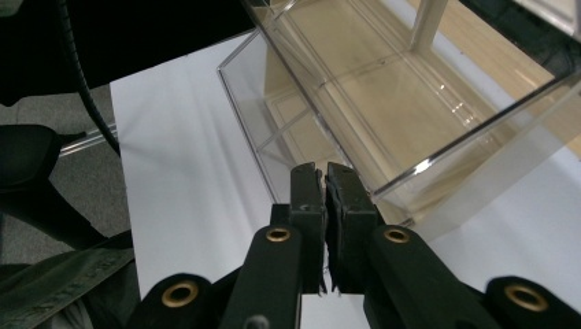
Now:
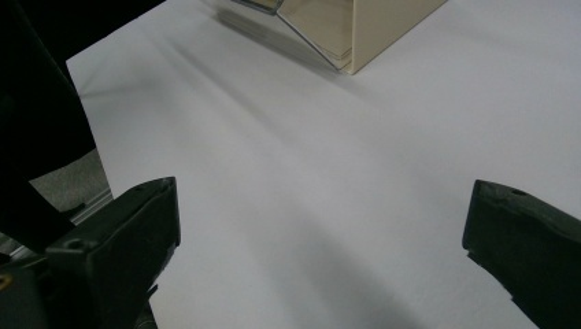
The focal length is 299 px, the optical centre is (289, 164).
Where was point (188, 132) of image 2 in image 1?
[211, 257]
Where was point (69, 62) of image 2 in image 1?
[112, 80]
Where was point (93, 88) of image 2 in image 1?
[134, 138]
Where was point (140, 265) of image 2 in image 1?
on the gripper
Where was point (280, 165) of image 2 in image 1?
out of view
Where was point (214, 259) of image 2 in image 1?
out of view
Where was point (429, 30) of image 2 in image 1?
hidden
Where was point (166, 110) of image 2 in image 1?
[197, 216]
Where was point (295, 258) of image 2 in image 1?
out of view
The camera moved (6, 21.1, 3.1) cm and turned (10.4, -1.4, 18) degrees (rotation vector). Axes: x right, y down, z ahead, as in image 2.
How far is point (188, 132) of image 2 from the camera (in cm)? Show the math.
In image 1: (211, 257)
Lens distortion: small
With the camera's turn undone = (211, 257) rotated by (-10.4, 1.4, -18) degrees = (256, 340)
Shift in y = 340 - 132 = 208 px
Pixels from centre = 340 - 164 = 176 px
Depth = (focal length · move down - pixels from centre · move ahead) / shift = (299 · 21.1 - 176 · 3.1) / 208 = (6308.9 - 545.6) / 208 = 5763.3 / 208 = 27.7 cm
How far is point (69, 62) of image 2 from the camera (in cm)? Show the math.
In image 1: (112, 80)
Lens distortion: small
With the camera's turn undone = (112, 80) rotated by (-10.4, 1.4, -18) degrees = (116, 191)
Shift in y = 191 - 62 = 129 px
Pixels from centre = 191 - 164 = 27 px
Depth = (focal length · move down - pixels from centre · move ahead) / shift = (299 · 21.1 - 27 · 3.1) / 129 = (6308.9 - 83.7) / 129 = 6225.2 / 129 = 48.3 cm
